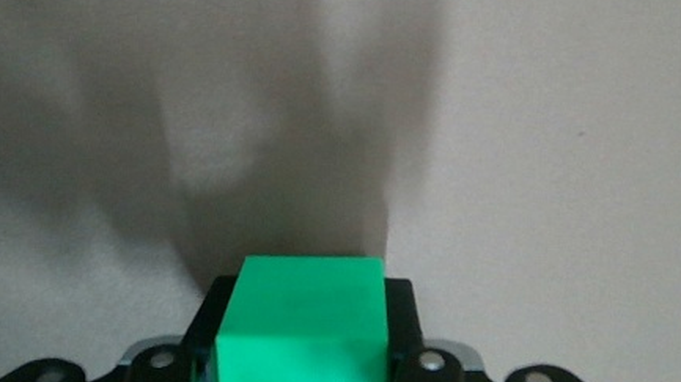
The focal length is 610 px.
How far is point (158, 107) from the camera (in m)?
0.149
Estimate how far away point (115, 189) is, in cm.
15.4
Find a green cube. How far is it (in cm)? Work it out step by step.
Pixel: (302, 341)
Edges: (217, 367), (387, 367)
Size in pixels = 387 - 217 = 170 px
Real size ~ 3.4 cm
Distance = focal length * real size / size in pixels = 610 * 3.4 / 170 = 12.2 cm
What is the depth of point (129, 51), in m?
0.143
